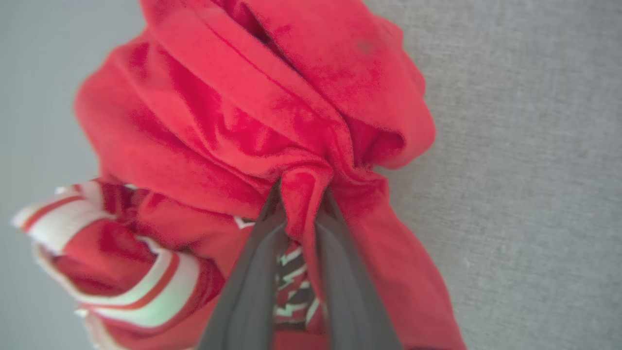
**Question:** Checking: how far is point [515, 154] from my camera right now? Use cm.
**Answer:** Looks like 10.5cm.

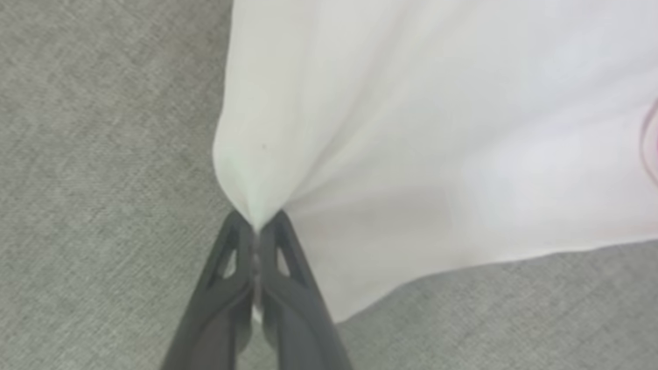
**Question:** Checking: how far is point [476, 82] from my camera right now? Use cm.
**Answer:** Looks like 12.4cm.

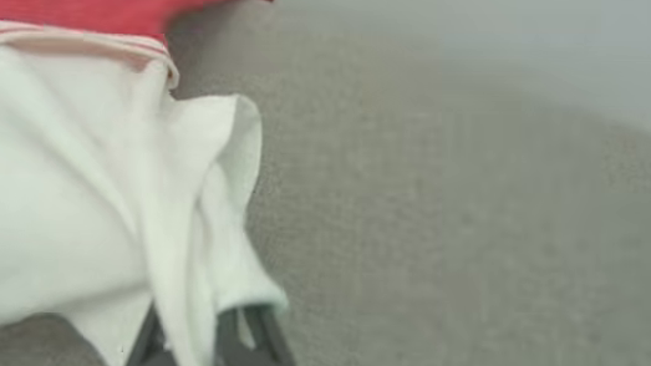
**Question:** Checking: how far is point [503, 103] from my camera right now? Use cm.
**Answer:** Looks like 36.4cm.

